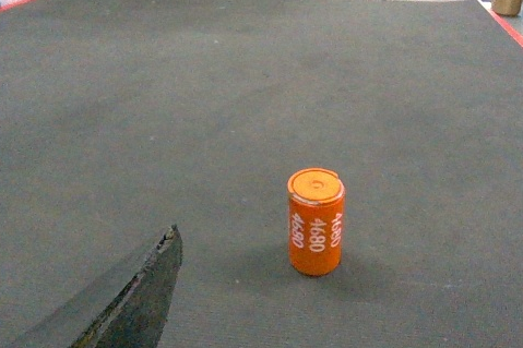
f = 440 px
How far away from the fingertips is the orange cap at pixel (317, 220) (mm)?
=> 237 mm
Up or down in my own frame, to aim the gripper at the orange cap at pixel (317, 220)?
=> down
